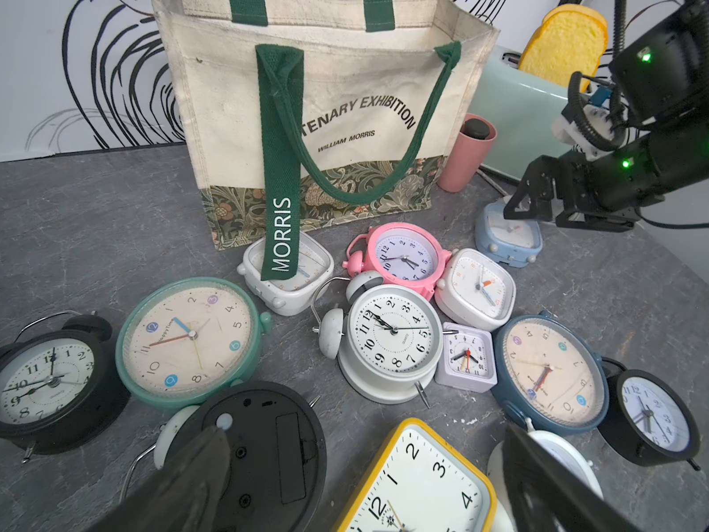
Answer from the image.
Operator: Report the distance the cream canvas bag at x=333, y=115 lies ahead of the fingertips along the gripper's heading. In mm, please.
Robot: Still 272 mm.
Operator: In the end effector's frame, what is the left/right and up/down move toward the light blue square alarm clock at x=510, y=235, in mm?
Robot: Move the gripper 221 mm right and 72 mm down.
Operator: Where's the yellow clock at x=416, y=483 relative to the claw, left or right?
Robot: Right.
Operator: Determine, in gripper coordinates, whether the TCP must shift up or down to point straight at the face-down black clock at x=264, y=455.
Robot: In the gripper frame, pointing straight at the face-down black clock at x=264, y=455 requires the gripper to move down.
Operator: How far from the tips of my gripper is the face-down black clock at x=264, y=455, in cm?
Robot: The gap is 17.6 cm.
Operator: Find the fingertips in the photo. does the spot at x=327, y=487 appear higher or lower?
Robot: The spot at x=327, y=487 is lower in the photo.
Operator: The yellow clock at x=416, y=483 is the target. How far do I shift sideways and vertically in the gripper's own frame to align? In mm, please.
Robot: Aligning the claw with the yellow clock at x=416, y=483 in the gripper's own frame takes 45 mm right and 181 mm down.
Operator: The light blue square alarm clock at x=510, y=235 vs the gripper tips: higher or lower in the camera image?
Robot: The light blue square alarm clock at x=510, y=235 is higher in the camera image.
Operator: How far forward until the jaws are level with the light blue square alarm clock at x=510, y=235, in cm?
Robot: 35.9 cm ahead.
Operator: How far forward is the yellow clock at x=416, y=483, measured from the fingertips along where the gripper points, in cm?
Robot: 8.8 cm along the approach axis.
